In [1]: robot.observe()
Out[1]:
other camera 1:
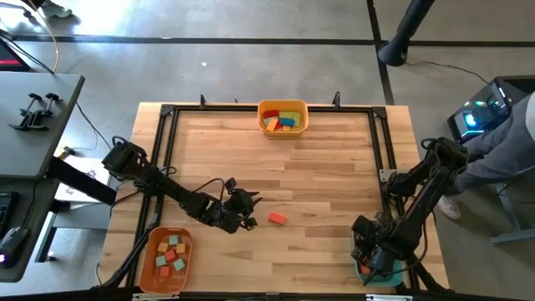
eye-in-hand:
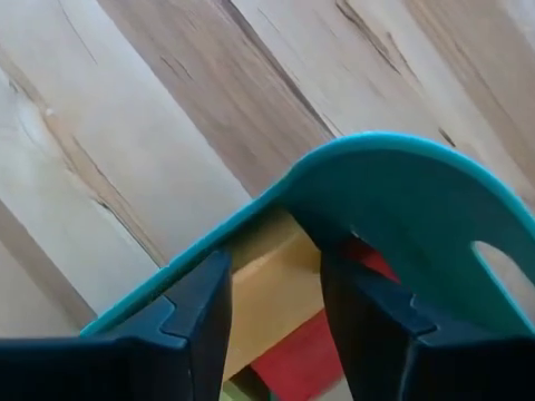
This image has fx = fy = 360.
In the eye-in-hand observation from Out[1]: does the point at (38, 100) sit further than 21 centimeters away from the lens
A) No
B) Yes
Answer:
A
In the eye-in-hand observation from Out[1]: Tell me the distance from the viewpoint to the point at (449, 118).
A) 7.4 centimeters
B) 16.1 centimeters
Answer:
B
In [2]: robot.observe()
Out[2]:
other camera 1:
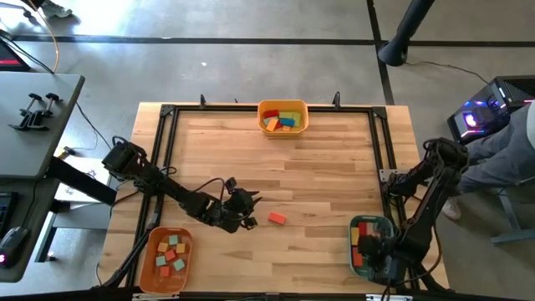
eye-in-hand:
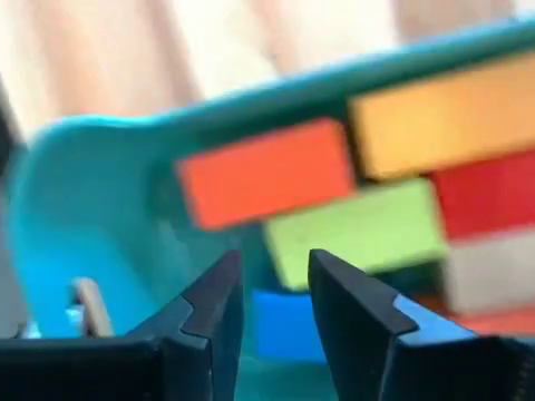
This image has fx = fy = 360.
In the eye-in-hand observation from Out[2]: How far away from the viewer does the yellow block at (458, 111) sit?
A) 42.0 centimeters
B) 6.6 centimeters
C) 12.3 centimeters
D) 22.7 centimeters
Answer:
C
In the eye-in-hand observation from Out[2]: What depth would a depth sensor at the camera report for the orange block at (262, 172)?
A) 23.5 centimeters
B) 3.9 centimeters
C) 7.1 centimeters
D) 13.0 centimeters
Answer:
D
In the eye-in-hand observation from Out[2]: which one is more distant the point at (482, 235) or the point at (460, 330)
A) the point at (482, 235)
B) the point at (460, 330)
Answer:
A
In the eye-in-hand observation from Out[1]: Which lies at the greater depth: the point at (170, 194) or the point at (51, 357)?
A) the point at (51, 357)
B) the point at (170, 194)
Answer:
B
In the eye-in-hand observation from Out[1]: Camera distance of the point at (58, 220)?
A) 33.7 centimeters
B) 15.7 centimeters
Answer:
B
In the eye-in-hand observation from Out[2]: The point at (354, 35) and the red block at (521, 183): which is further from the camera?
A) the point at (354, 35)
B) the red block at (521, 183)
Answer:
A
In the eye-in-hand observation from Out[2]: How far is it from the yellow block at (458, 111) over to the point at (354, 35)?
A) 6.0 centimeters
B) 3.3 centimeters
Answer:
A
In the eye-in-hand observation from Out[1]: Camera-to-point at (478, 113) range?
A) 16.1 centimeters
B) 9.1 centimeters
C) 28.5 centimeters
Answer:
A
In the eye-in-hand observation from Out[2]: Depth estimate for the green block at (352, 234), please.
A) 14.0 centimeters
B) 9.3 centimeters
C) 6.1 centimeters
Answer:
A
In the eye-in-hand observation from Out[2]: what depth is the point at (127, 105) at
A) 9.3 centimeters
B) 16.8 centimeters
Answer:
B
